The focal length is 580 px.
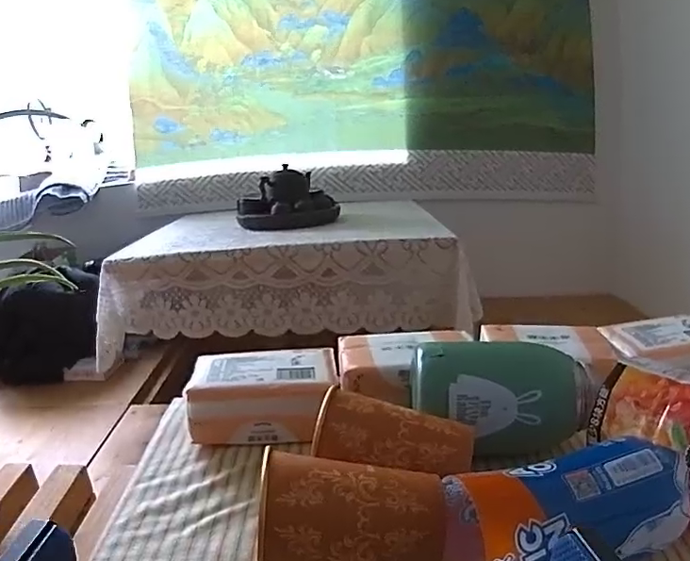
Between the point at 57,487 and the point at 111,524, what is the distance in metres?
0.110

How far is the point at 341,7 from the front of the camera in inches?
64.80

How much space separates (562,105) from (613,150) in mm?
233

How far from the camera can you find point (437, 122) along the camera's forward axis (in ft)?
5.713

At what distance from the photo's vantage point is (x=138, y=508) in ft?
1.065

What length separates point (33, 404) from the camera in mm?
1161

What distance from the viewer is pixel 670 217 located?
4.861 ft

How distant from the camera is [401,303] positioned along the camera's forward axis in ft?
3.691

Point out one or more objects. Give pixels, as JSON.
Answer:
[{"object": "bottle", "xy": [562, 518]}]

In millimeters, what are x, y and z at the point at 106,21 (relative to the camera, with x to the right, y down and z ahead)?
(-827, -953, 1803)

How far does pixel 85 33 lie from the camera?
1818mm

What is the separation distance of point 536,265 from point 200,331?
1.187 meters

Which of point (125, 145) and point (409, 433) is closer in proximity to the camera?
point (409, 433)

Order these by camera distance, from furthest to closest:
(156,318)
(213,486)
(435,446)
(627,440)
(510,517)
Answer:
(156,318), (213,486), (435,446), (627,440), (510,517)

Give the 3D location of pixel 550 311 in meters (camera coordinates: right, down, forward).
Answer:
(0.636, 0.085, 1.718)

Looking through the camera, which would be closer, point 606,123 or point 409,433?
point 409,433

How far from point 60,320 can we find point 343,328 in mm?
687

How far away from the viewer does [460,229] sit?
182.7cm
